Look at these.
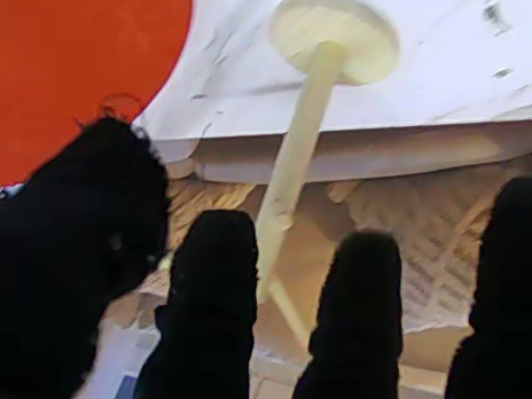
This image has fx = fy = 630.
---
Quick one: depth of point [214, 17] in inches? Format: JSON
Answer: {"result_in": 18.1}
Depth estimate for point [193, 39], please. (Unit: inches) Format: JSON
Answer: {"result_in": 19.7}
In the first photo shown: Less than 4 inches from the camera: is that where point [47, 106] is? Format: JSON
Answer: {"result": false}
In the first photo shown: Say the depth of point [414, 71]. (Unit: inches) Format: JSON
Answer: {"result_in": 17.7}
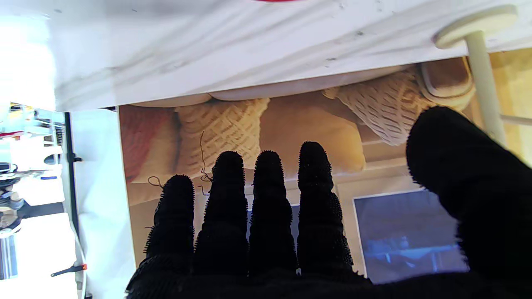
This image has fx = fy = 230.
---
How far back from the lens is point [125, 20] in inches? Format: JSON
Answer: {"result_in": 8.0}
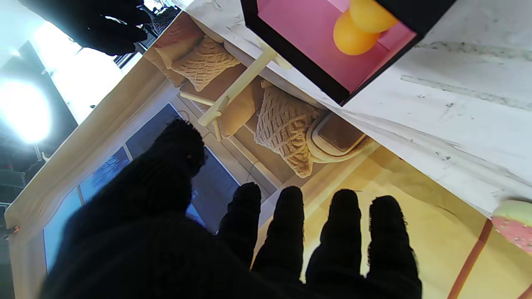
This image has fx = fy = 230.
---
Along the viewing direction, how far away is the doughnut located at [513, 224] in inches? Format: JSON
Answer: {"result_in": 9.6}
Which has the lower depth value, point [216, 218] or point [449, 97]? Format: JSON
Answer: {"result": "point [449, 97]"}
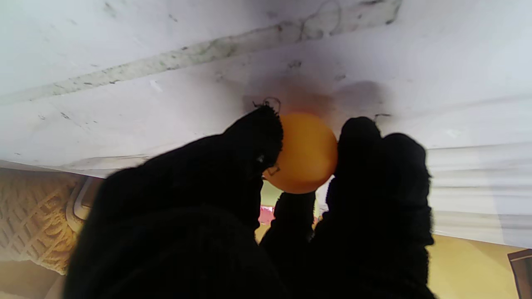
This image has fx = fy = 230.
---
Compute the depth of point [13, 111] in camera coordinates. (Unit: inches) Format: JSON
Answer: {"result_in": 6.8}
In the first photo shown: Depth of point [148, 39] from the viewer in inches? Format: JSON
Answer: {"result_in": 10.5}
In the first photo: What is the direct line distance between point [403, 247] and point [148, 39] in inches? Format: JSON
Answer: {"result_in": 15.3}
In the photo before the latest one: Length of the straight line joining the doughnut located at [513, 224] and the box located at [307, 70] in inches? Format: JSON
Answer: {"result_in": 11.1}
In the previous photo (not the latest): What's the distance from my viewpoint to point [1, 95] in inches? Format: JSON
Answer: {"result_in": 130.7}
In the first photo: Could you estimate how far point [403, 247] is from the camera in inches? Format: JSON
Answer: {"result_in": 23.3}
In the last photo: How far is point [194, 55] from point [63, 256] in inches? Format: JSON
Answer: {"result_in": 18.5}
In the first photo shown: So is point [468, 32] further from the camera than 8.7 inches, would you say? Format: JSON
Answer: {"result": true}
